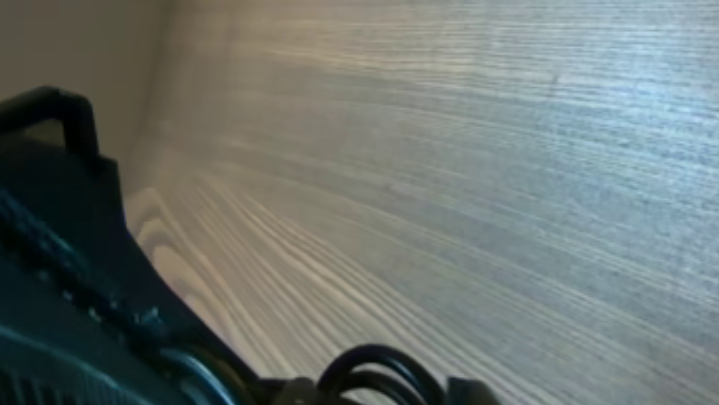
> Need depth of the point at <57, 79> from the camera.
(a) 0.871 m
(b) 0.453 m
(a) 0.871 m
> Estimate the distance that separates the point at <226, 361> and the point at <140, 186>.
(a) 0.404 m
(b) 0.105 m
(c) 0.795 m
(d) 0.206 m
(c) 0.795 m
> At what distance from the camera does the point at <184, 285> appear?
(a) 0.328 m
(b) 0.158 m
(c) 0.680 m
(c) 0.680 m
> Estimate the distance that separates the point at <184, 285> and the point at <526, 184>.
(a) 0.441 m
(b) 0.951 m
(a) 0.441 m
